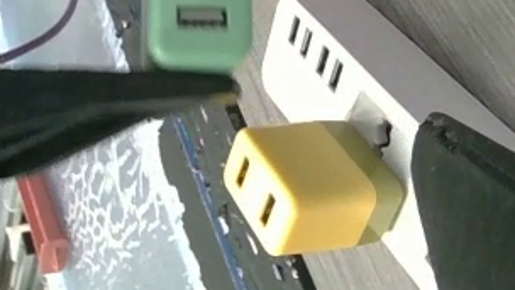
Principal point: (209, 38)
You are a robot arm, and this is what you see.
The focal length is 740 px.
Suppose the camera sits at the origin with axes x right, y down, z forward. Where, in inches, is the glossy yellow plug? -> (1.2, 1.8, 8.9)
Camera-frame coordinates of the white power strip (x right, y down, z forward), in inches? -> (1.8, 0.4, 10.7)
